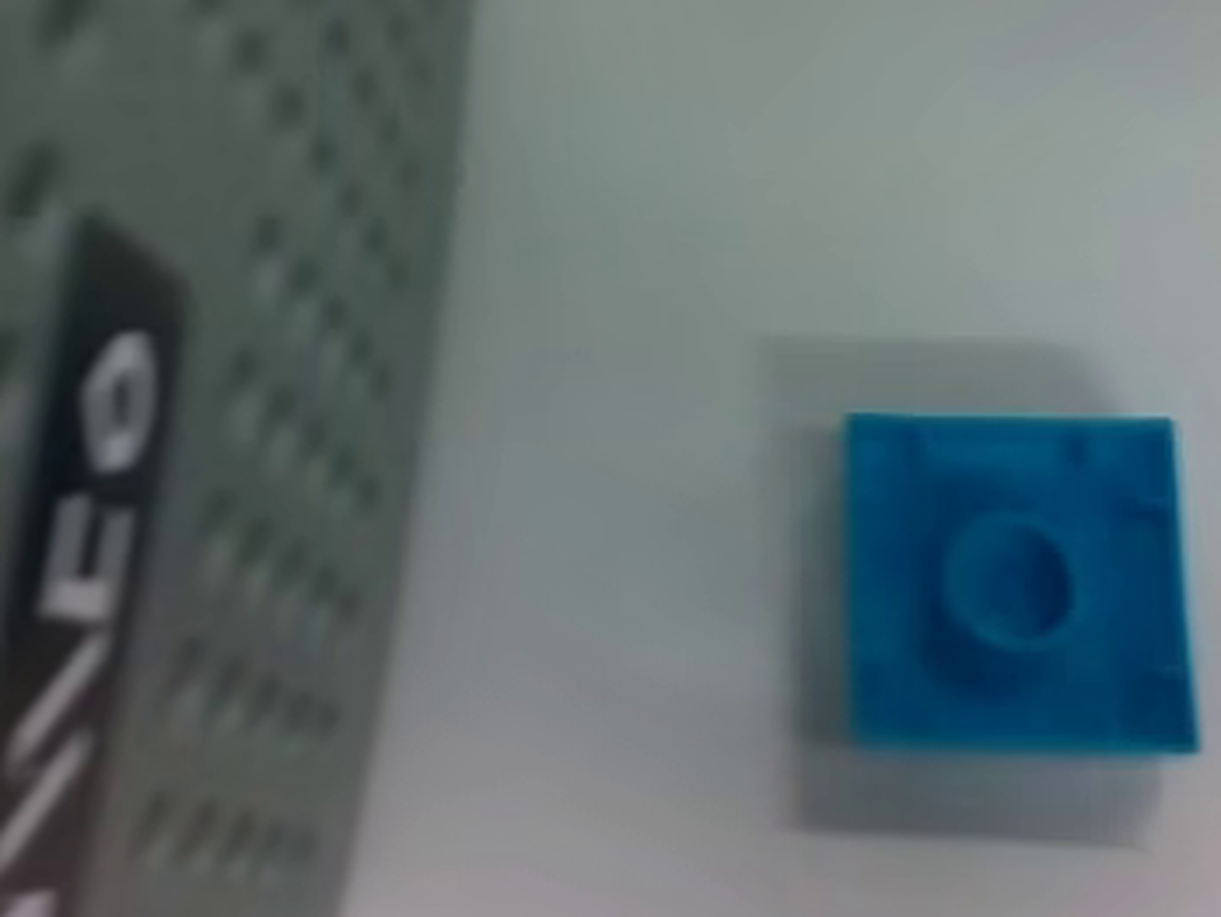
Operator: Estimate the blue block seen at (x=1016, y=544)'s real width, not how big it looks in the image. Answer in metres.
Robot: approx. 0.031 m
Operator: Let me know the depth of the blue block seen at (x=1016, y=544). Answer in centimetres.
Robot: approx. 20.9 cm
